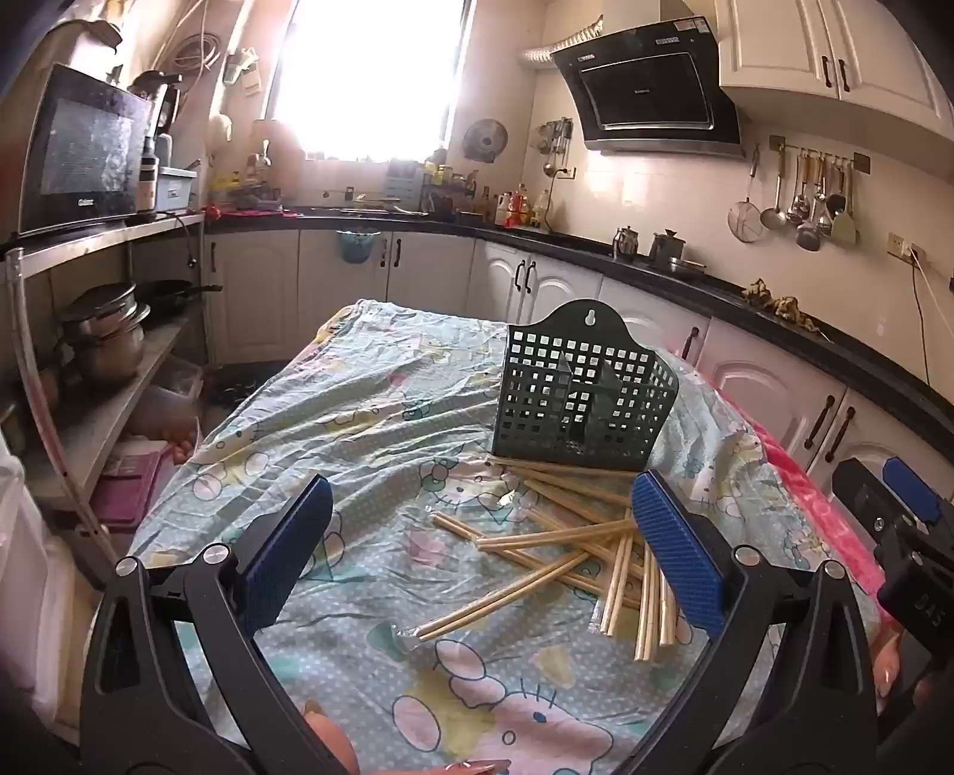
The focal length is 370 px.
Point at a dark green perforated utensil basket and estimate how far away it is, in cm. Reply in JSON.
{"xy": [584, 396], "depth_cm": 34.7}
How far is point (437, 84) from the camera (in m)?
1.72
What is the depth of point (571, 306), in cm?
37.5
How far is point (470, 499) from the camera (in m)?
0.31
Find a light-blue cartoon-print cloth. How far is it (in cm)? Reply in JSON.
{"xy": [389, 410], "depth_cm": 41.6}
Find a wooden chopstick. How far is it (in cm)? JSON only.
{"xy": [535, 579], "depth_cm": 23.1}
